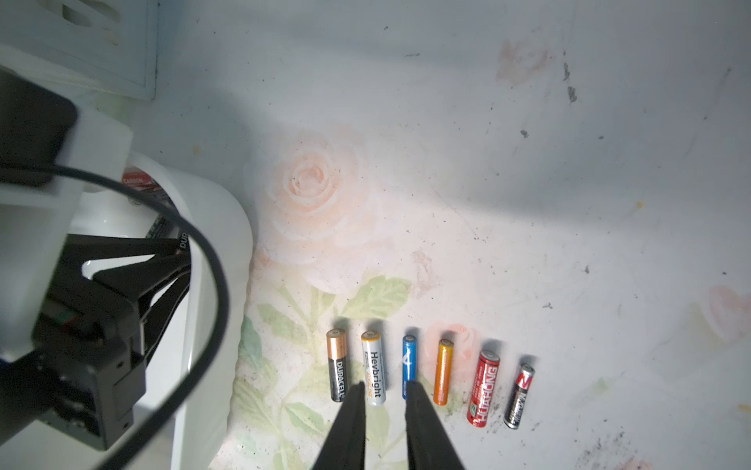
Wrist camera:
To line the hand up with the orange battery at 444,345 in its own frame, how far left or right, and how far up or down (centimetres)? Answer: right by 4.6 centimetres and down by 5.4 centimetres
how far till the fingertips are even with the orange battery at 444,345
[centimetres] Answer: 7.1 centimetres
